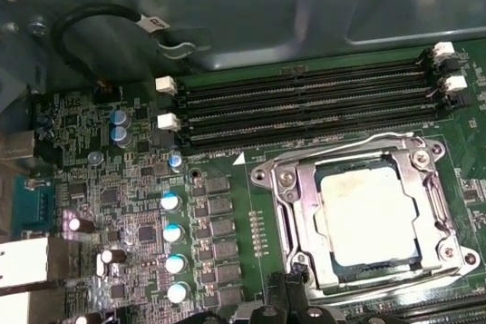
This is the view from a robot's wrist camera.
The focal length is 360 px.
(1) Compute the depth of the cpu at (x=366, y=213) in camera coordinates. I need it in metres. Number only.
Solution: 0.172
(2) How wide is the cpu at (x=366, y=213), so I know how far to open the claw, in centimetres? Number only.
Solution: 5.0
